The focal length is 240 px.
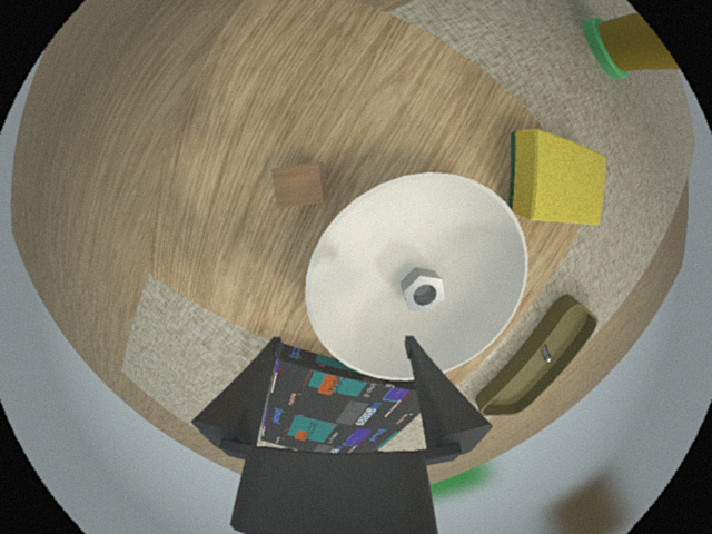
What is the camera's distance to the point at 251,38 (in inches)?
4.45

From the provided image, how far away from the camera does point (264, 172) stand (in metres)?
0.163

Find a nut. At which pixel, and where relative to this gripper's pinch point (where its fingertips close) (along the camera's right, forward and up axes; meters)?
(427,297), offset (0.071, 0.041, 0.025)

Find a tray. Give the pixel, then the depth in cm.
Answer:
(537, 368), 27.1 cm

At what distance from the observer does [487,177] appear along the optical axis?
16.6 cm

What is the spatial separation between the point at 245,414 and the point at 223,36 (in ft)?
0.898

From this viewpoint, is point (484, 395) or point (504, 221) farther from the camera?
point (484, 395)

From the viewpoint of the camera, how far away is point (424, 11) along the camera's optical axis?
105 millimetres

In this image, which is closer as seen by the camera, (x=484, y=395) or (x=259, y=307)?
(x=259, y=307)

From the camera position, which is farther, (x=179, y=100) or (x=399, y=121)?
(x=179, y=100)

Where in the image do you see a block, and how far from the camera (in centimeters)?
[300, 185], 13.5 centimeters

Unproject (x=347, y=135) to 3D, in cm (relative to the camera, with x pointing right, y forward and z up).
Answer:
(-0.6, 15.4, 9.6)

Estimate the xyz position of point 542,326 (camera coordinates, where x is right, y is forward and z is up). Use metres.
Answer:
(0.235, 0.226, -0.075)

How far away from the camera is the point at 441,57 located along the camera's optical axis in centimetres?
12.5

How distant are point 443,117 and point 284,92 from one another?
0.400ft

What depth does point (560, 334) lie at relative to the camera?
243 mm

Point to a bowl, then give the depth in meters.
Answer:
[405,240], 0.184 meters

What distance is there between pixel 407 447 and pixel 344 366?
29.1cm

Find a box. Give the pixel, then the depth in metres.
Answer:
(334, 405), 0.239 metres

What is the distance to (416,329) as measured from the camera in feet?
0.693

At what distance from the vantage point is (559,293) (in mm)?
217

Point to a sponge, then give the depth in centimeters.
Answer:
(555, 178), 13.0 centimeters

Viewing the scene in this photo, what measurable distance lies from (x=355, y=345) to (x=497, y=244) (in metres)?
0.143
